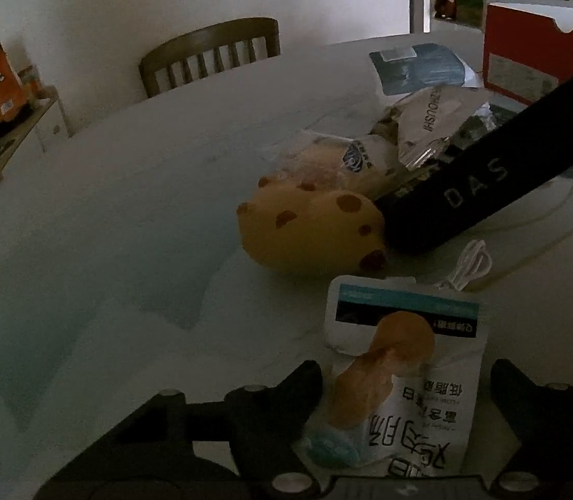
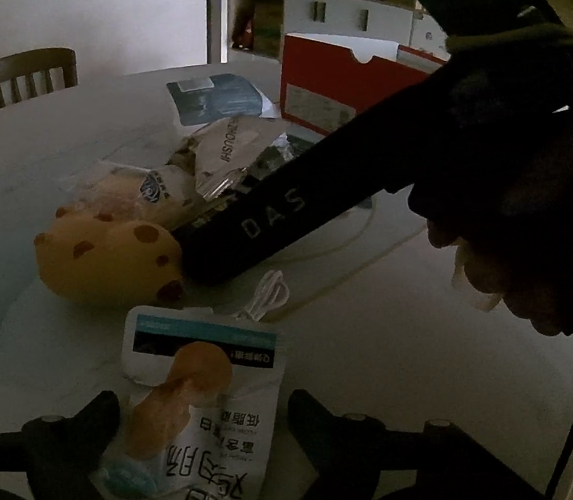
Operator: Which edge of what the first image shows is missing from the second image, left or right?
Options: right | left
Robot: left
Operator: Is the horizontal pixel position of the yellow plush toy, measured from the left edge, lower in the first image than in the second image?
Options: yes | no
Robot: no
